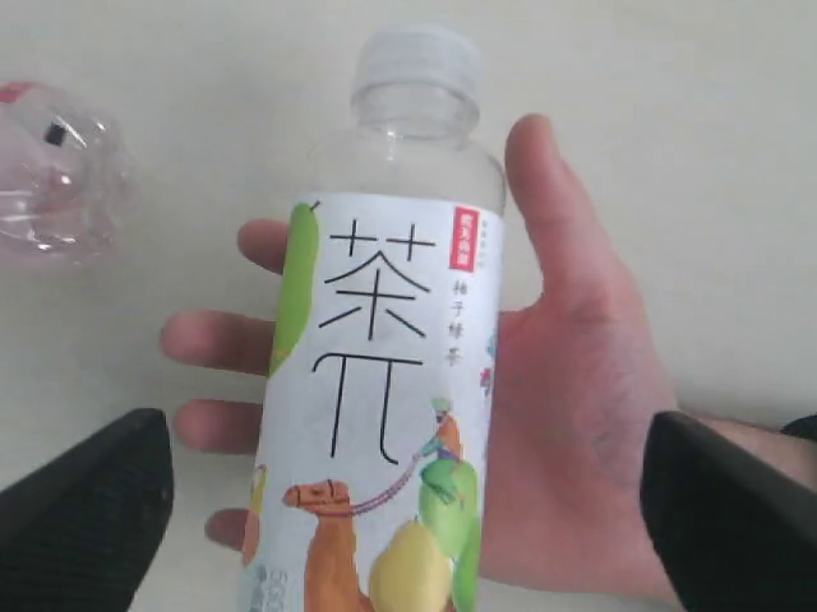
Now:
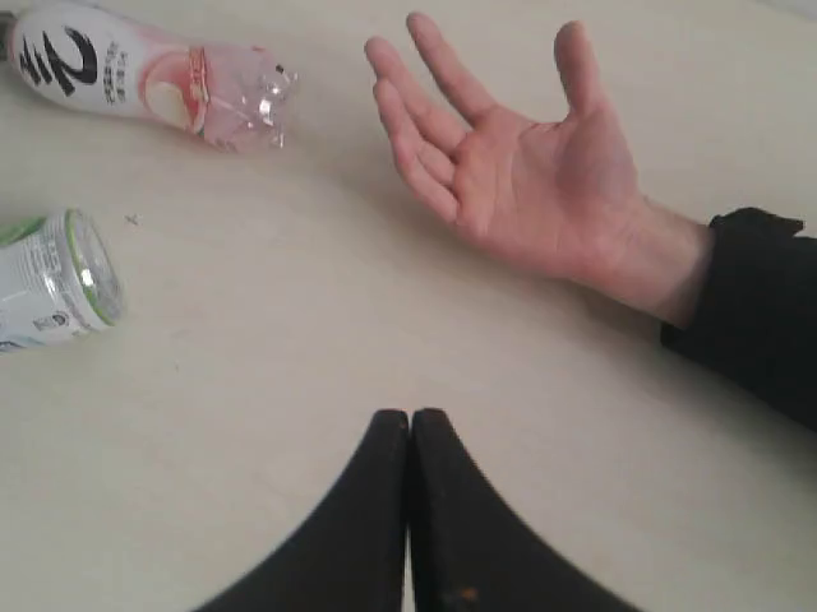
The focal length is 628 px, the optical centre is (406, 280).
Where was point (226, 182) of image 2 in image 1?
[25, 313]
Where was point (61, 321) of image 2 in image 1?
out of view
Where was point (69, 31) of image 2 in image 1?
out of view
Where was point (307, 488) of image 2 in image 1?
out of view
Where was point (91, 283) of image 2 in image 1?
out of view
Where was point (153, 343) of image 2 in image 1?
out of view
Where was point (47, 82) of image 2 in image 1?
out of view
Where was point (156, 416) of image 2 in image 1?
out of view
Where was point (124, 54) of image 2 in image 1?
out of view
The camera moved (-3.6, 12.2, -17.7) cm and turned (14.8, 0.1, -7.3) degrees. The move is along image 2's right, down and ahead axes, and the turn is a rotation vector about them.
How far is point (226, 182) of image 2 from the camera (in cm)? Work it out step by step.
Same point in image 1: (25, 313)
Lens distortion: small
Without the rotation = (25, 313) rotated by (-14.8, -0.1, 7.3) degrees = (-3, 429)
Parallax in y = 429 - 182 = 247 px
Pixels from centre = 429 - 280 = 149 px
Depth = (focal length * move down - pixels from centre * move ahead) / parallax = (628 * 12.2 - 149 * (-17.7)) / 247 = (7661.6 - (-2637.3)) / 247 = 10298.9 / 247 = 41.7 cm
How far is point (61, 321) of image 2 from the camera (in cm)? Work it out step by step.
Same point in image 1: out of view, so can't triangulate
Estimated depth: about 32.3 cm
